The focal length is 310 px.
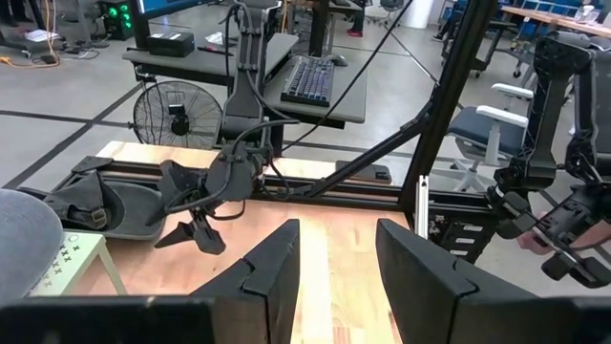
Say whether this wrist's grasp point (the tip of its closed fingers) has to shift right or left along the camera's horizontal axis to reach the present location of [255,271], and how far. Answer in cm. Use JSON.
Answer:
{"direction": "left", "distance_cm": 2.2}

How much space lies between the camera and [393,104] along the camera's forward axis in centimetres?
346.3

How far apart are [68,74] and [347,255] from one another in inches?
156.17

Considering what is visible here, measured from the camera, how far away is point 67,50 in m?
3.75

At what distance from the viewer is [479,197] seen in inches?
30.26

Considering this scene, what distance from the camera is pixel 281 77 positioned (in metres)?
1.16

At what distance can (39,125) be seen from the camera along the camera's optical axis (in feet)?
7.92

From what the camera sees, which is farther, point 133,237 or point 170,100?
point 170,100

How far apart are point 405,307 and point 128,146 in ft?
2.88

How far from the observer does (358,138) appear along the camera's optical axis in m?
2.74

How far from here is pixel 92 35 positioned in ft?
13.36

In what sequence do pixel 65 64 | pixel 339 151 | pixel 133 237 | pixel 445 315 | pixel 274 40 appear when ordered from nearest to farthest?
pixel 445 315
pixel 133 237
pixel 274 40
pixel 339 151
pixel 65 64

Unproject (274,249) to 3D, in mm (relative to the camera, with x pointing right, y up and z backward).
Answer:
(-9, -19, -79)

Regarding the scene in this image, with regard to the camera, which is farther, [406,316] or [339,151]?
[339,151]

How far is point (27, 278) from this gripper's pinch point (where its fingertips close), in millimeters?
357

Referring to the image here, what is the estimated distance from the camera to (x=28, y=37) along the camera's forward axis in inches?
134.58

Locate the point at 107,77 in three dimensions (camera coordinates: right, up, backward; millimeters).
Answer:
(-2169, 1051, -3306)

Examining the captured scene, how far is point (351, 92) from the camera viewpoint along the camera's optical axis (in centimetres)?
112.4

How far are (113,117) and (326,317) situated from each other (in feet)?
9.35

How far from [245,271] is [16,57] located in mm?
4887

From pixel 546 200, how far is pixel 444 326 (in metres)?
3.02

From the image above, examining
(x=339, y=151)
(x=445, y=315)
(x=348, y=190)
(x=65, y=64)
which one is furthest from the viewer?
(x=65, y=64)

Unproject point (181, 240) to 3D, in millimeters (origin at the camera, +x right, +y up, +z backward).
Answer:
(-205, -106, -499)

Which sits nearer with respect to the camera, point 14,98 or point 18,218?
point 18,218

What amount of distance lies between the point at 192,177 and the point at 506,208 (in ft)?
2.22

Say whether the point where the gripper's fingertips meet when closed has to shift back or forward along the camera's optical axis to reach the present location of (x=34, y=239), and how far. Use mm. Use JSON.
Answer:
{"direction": "forward", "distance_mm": 209}

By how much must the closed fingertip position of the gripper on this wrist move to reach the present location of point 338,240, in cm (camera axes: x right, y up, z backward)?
(5.1, -11.2, -51.6)
